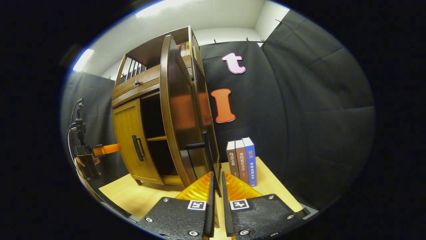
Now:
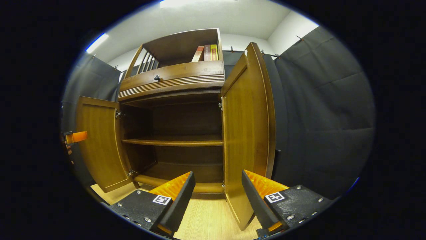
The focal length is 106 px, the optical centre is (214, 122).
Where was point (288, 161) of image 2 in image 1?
[290, 149]
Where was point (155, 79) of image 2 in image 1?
[136, 84]
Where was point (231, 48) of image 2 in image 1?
[214, 41]
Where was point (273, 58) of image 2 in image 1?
[260, 44]
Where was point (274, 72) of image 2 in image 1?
[261, 58]
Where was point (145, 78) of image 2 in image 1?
[130, 84]
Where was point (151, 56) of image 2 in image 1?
[137, 63]
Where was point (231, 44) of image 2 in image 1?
[216, 37]
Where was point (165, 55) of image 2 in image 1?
[150, 59]
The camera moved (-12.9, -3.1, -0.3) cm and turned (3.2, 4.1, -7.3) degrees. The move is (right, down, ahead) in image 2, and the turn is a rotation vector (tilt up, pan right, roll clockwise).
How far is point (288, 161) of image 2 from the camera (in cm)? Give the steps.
In image 1: (290, 149)
Lens distortion: too large to triangulate
Depth ≈ 80.6 cm
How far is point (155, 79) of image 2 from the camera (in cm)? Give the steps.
In image 1: (136, 84)
Lens distortion: too large to triangulate
Depth ≈ 39.2 cm
